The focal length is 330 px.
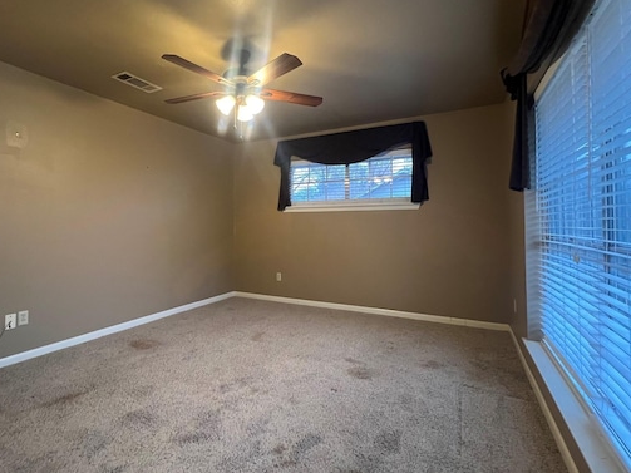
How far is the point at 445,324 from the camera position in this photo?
3.86m

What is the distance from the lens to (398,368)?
2.67 metres

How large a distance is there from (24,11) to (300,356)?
305 centimetres

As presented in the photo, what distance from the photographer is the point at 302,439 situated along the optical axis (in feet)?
5.83

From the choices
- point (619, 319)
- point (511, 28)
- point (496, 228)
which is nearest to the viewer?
point (619, 319)

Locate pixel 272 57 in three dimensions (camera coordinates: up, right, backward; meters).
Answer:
(1.35, -0.33, -2.35)

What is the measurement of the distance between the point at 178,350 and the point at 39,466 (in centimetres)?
139

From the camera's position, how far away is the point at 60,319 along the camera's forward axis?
2.83 meters

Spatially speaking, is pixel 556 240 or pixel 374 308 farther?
pixel 374 308

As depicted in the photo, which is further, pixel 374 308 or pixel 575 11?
pixel 374 308

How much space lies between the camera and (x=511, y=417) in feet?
6.73

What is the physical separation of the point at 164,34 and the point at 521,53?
2.09 metres

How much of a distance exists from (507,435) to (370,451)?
2.44 feet

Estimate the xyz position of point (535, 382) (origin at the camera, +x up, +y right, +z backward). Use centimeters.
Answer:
(-93, 141, -233)

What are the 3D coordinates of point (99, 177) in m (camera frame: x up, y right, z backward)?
(0.60, -2.20, -3.09)

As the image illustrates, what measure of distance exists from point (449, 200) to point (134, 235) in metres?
3.57

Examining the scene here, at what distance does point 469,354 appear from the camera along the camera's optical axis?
2978 millimetres

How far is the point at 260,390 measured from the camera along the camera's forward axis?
2.25 m

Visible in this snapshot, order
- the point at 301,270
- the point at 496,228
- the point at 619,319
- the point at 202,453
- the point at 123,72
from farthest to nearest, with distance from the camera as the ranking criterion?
the point at 301,270, the point at 496,228, the point at 123,72, the point at 202,453, the point at 619,319

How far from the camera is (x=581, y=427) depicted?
5.27ft

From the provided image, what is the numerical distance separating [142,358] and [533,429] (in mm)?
2725

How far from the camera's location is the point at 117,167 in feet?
10.7
